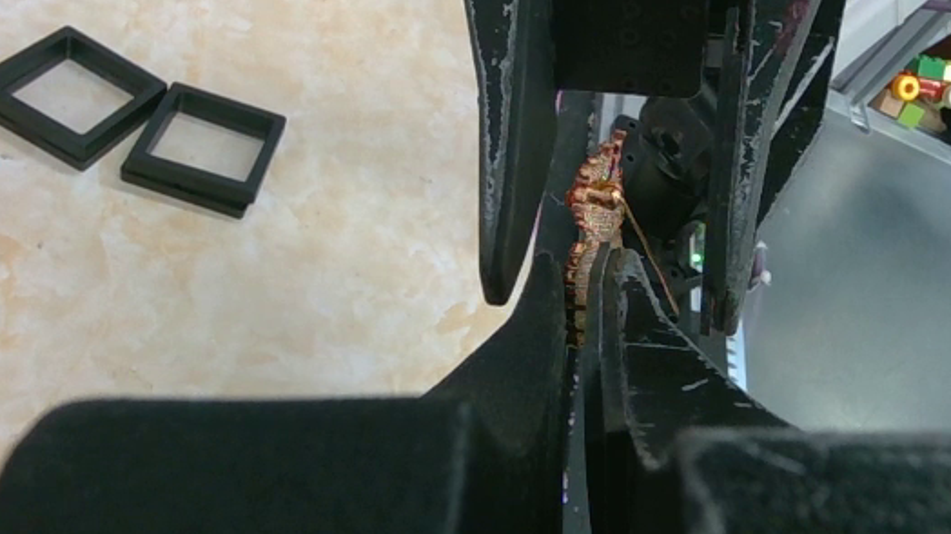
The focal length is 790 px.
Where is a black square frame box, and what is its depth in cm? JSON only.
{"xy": [68, 44], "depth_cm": 46.8}
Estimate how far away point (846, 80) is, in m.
0.854
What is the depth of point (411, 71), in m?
0.600
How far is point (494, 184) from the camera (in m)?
0.155
